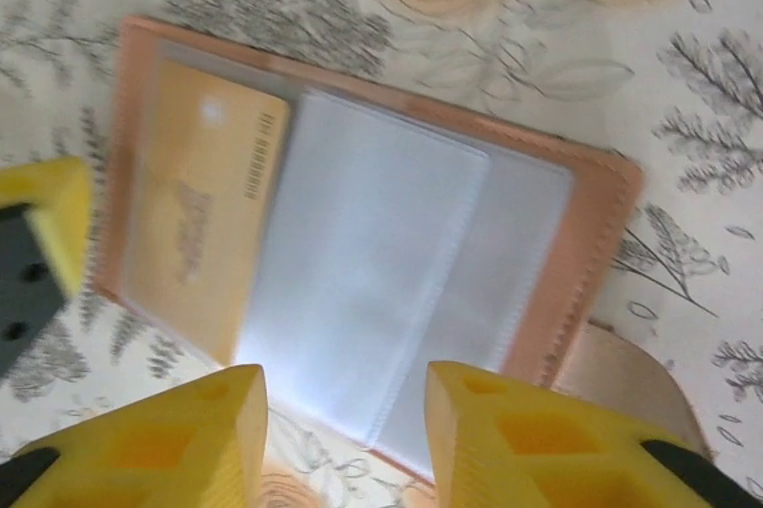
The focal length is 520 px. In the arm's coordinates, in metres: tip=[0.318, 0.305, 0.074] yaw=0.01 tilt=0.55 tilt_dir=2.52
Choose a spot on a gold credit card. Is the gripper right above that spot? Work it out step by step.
Gold credit card: at (207, 160)
Going straight down, the gripper lands at: (435, 293)
Error right in the image ≈ -0.077 m
Error up in the image ≈ 0.036 m
Image right, in the arm's axes = (cos(yaw), sin(yaw)) = (cos(0.01), sin(0.01)) = (1.000, 0.010)
Image up, in the arm's axes = (-sin(yaw), cos(yaw)) = (-0.010, 1.000)
Move = error right · image right + error up · image up = -0.077 · (1.000, 0.010) + 0.036 · (-0.010, 1.000) = (-0.077, 0.035) m
Goal = tip + move = (0.318, 0.305) + (-0.077, 0.035) = (0.241, 0.340) m
Length of the move = √((-0.077)² + 0.035²) = 0.085 m
Lined up (within 0.02 m)? 0.085 ≥ 0.02, so no
